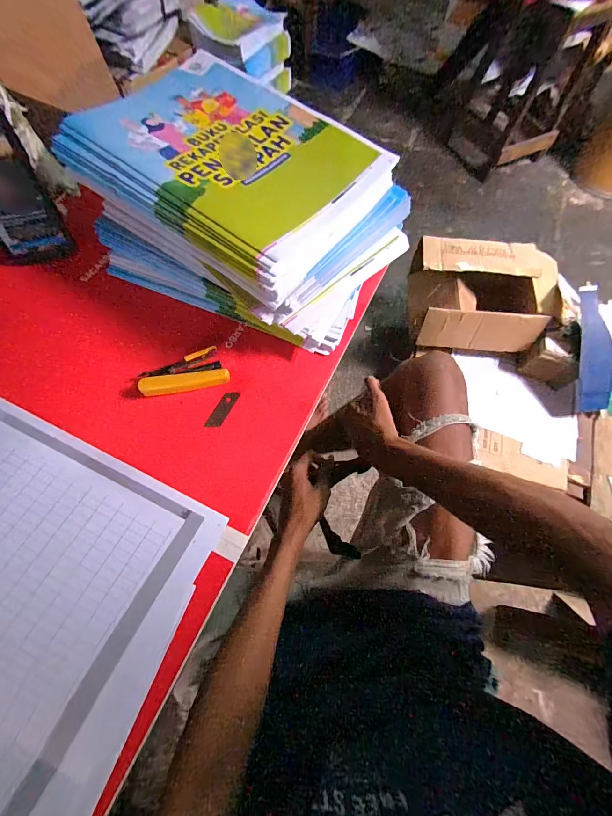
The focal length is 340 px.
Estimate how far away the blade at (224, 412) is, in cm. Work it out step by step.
Endpoints: (234, 392), (210, 428)
Actual span ~ 5.2 cm
Span in pixels = sqrt((234 - 210)**2 + (428 - 392)**2) = 43 px
Distance from the camera = focal length * actual span / span in pixels = 340 * 5.2 / 43 = 41.1 cm
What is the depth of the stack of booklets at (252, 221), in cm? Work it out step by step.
Endpoints: (65, 117), (370, 277)
Actual span ~ 43.4 cm
Span in pixels = sqrt((370 - 65)**2 + (277 - 117)**2) = 344 px
Distance from the camera = focal length * actual span / span in pixels = 340 * 43.4 / 344 = 42.9 cm
